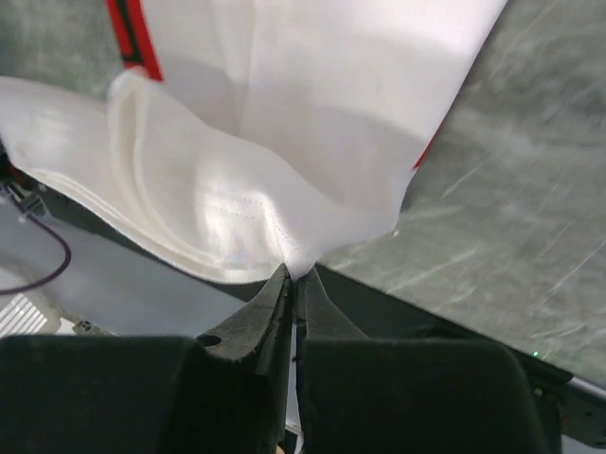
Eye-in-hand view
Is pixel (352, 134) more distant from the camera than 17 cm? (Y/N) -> Y.
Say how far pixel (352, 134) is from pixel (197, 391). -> 20.4 cm.
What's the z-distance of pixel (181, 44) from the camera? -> 23.3 cm.
